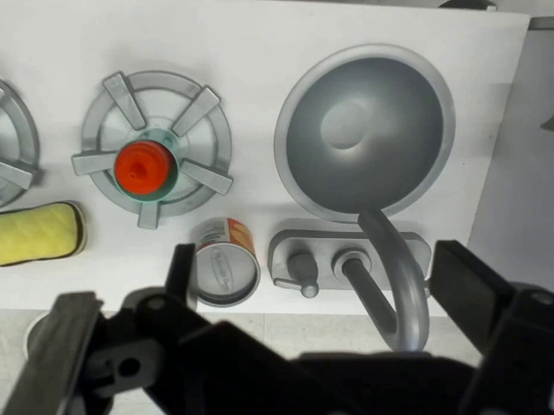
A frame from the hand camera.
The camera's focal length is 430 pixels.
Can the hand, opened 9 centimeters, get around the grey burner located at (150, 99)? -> Nope
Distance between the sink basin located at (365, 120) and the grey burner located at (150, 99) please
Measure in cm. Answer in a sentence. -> The distance of the sink basin located at (365, 120) from the grey burner located at (150, 99) is about 20.5 centimeters.
